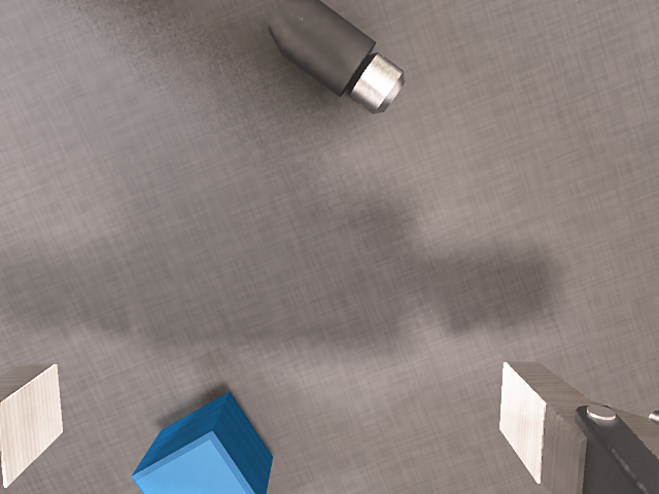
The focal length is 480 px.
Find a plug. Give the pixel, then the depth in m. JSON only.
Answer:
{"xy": [335, 54], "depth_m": 0.138}

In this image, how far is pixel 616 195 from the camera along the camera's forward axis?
0.16 meters

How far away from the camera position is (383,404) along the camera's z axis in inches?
6.88

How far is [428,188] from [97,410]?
14.3cm

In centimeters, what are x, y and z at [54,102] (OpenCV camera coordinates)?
(-9.1, -4.8, 15.8)

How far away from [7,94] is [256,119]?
0.269 ft

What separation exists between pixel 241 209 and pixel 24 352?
0.307 ft

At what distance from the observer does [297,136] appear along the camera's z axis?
0.16m

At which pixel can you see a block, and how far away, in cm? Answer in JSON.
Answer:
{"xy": [207, 454], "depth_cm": 14.5}

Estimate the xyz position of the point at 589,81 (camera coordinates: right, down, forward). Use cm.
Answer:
(8.6, -5.5, 15.8)

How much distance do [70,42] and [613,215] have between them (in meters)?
0.19

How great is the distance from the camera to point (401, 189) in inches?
6.42

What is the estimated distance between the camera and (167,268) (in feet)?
0.55

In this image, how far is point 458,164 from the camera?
0.16 metres

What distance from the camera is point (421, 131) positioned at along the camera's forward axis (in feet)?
0.53

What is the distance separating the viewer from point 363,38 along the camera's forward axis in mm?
140
